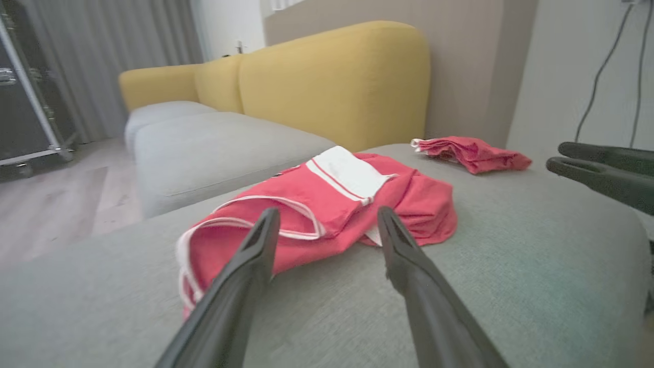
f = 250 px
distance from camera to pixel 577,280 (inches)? Approx. 9.0 in.
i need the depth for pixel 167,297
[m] Approx. 0.212 m.
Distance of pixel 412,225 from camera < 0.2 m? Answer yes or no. No.
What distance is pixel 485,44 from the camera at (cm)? Approx. 70.5 cm.
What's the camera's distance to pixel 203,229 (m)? Approx. 0.174 m.
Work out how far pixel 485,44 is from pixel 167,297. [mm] Approx. 935 mm.
